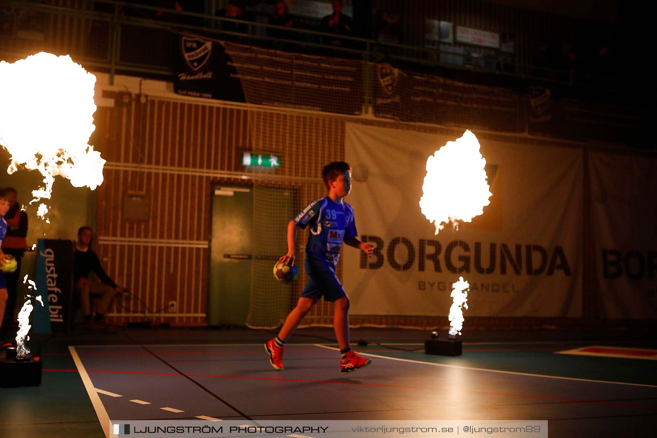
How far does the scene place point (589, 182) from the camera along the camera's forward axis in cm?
1514

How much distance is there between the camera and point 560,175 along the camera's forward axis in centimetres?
1488

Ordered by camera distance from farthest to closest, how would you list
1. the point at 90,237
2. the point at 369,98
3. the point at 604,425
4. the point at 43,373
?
1. the point at 369,98
2. the point at 90,237
3. the point at 43,373
4. the point at 604,425

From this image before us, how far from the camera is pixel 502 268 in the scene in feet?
46.2

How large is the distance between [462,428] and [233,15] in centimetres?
1129

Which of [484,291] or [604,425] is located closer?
[604,425]

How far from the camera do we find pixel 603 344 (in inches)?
414

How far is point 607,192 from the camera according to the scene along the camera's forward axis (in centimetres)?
1523

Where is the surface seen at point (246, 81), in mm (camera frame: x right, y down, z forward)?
(-1651, -2757, 12297)

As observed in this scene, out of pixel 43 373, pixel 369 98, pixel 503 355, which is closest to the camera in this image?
pixel 43 373

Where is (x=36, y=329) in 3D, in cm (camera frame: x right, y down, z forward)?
(-450, 169, 944)

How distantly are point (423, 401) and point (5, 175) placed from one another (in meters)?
9.58

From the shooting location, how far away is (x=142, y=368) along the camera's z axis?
6164mm

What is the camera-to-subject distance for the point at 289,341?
32.0 ft

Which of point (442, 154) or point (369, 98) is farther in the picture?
point (369, 98)

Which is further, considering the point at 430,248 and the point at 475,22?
the point at 475,22

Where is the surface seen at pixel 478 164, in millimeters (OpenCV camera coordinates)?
(2118, -766, 8664)

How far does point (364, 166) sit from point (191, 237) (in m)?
3.89

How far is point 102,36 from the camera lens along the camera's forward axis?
1216 centimetres

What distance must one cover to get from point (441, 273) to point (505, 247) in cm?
173

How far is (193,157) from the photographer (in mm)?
12406

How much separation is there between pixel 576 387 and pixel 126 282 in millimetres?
8636

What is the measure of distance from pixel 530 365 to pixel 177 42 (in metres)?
8.68
